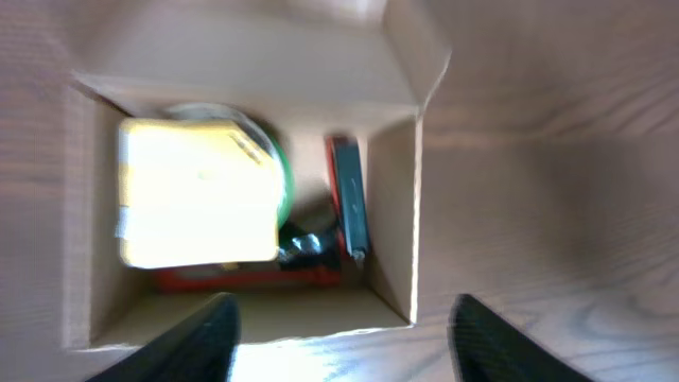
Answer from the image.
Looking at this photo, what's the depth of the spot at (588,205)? Approximately 37.2 cm.
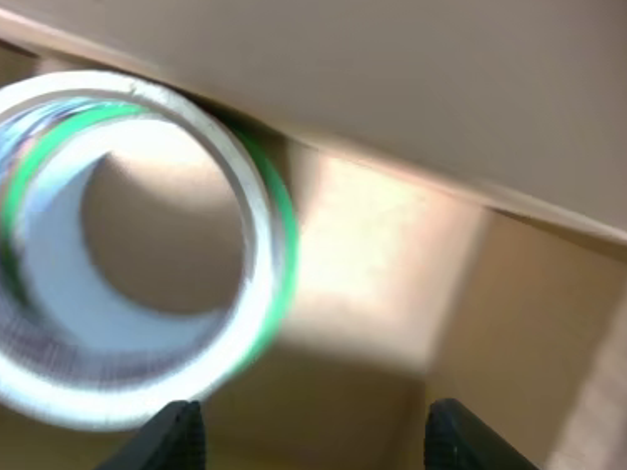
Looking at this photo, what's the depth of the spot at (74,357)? Approximately 15.9 cm.
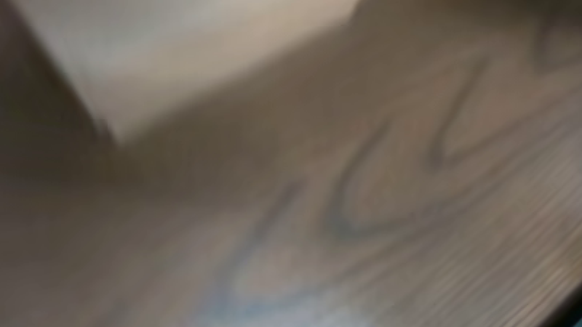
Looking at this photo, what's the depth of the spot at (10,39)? Approximately 32.1 cm.
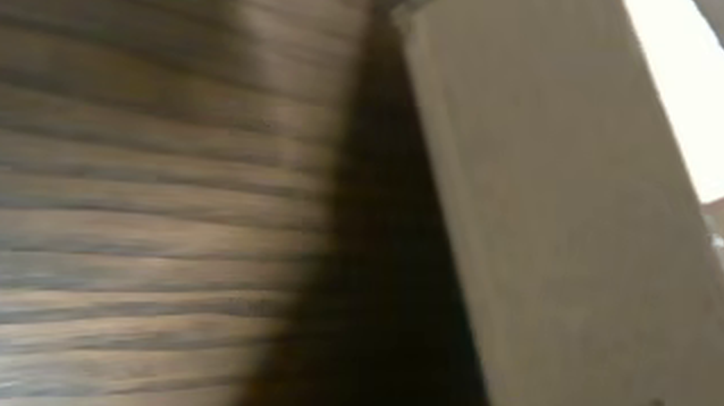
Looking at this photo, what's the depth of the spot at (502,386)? Approximately 10.4 cm.
